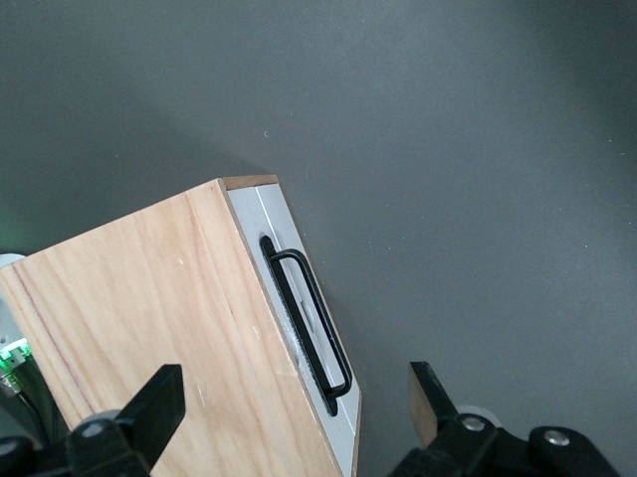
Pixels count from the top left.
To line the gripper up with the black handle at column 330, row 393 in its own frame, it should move 20 millimeters to the right and 119 millimeters down.
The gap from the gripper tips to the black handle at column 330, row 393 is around 264 millimeters.
